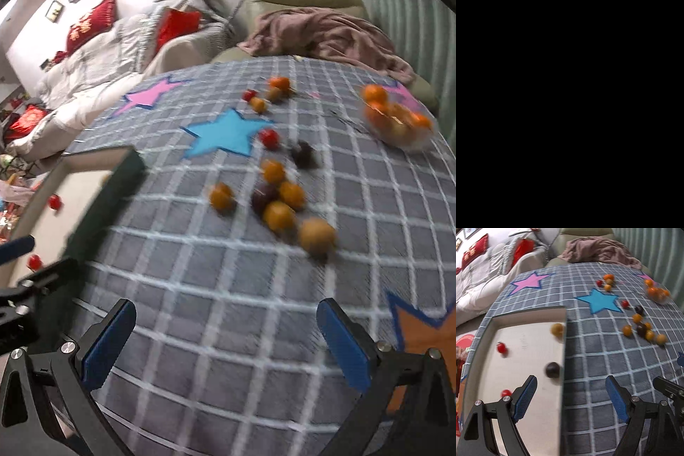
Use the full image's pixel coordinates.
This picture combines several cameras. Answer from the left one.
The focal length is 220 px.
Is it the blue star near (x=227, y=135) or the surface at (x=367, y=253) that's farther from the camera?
blue star near (x=227, y=135)
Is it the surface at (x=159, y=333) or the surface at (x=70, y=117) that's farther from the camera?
surface at (x=70, y=117)
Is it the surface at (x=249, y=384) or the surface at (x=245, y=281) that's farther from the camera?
surface at (x=245, y=281)
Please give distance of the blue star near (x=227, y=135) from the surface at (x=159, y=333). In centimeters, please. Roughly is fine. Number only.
23
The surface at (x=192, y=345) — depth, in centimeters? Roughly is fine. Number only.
14
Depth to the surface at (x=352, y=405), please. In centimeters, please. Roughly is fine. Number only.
9
